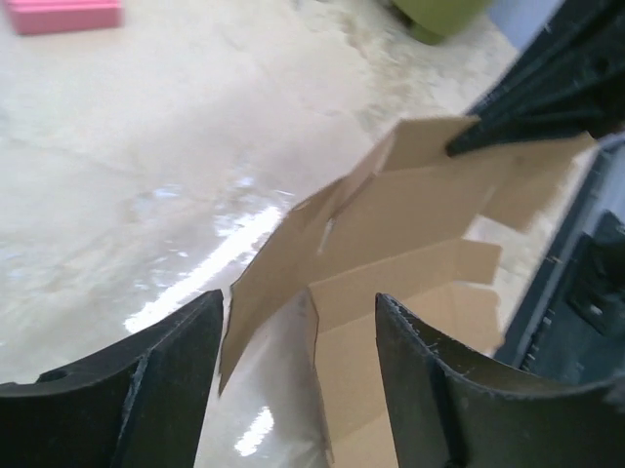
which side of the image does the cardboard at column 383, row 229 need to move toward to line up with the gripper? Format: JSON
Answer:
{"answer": "left"}
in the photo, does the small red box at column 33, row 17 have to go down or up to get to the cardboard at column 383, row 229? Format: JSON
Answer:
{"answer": "down"}
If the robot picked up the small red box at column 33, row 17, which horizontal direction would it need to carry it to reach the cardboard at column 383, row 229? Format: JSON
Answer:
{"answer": "right"}
